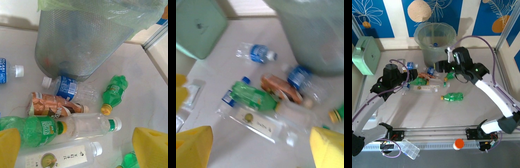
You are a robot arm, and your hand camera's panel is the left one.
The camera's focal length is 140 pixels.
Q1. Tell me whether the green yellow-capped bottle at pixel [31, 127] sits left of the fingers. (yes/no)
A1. Yes

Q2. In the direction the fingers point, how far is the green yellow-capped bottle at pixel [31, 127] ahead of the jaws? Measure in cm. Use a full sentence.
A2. The gripper's remaining advance to be level with the green yellow-capped bottle at pixel [31, 127] is 12.1 centimetres.

